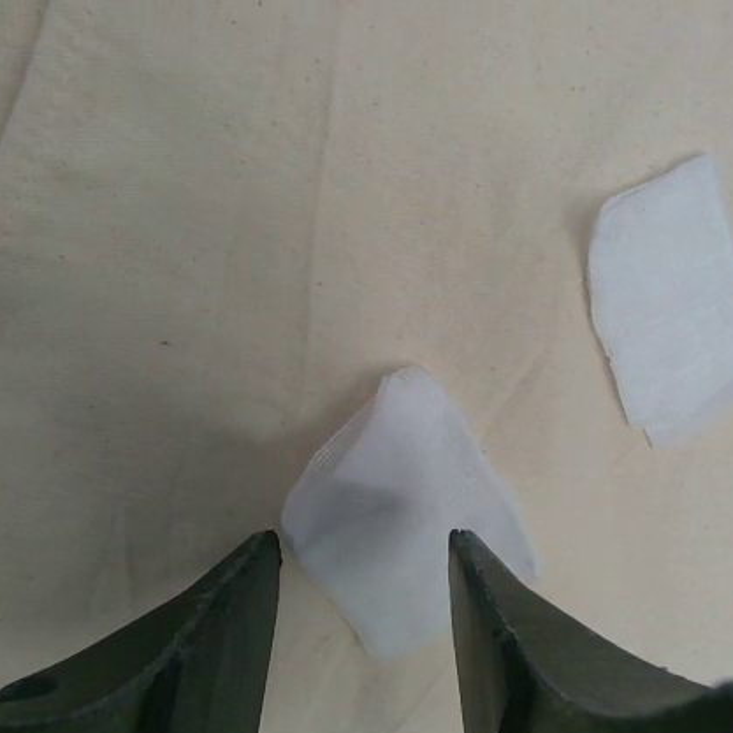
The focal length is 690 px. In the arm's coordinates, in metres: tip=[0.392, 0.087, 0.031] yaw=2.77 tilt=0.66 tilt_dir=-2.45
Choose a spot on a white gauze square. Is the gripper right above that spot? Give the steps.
White gauze square: pixel (675, 312)
Where the gripper would land: (346, 516)
Offset right in the picture ~ 0.092 m
Offset up in the picture ~ 0.045 m
Picture right, in the arm's axes = (cos(yaw), sin(yaw)) = (cos(2.77), sin(2.77)) = (-0.932, 0.363)
Picture up, in the arm's axes = (-sin(yaw), cos(yaw)) = (-0.363, -0.932)
Move = offset right * picture right + offset up * picture up = 0.092 * (-0.932, 0.363) + 0.045 * (-0.363, -0.932) = (-0.102, -0.009) m
Goal = tip + move = (0.392, 0.087) + (-0.102, -0.009) = (0.290, 0.078) m
Distance to move = sqrt((-0.102)**2 + (-0.009)**2) = 0.102 m
Lined up (within 0.02 m)? 0.102 >= 0.02, so no
